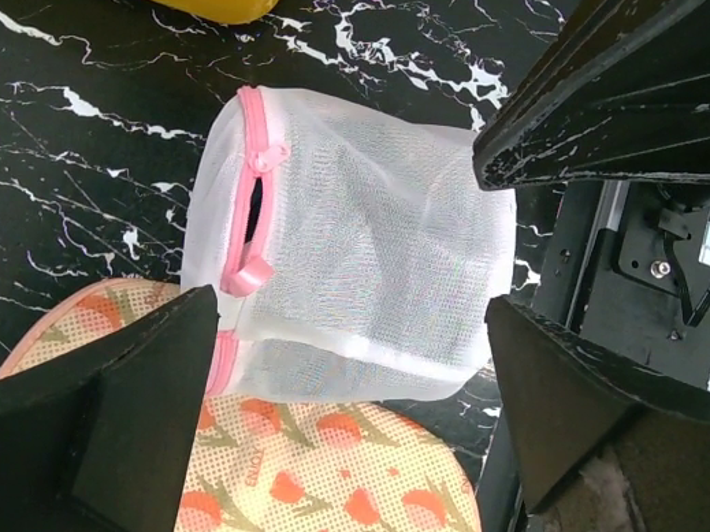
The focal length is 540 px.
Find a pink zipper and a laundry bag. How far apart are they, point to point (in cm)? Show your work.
Pink zipper: at (248, 271), depth ≈ 21.0 cm
Laundry bag: at (349, 241), depth ≈ 24.5 cm
Gap in the image plane ≈ 4.1 cm
Depth gap = 24.5 - 21.0 = 3.5 cm
Straight-line distance = sqrt(gap in the image plane^2 + depth gap^2) = sqrt(4.1^2 + 3.5^2) = 5.4 cm
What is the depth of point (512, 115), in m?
0.140
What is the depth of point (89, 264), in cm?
35.1
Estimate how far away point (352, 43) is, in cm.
40.8
